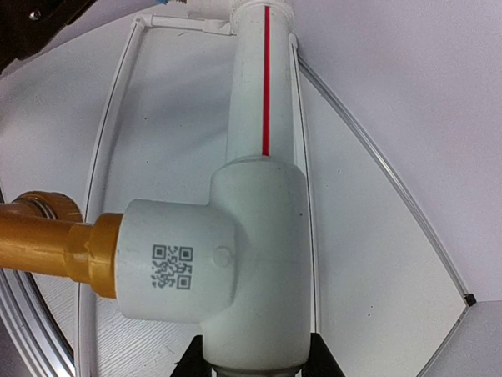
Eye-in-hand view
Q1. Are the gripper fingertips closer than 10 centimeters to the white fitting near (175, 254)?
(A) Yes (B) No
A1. A

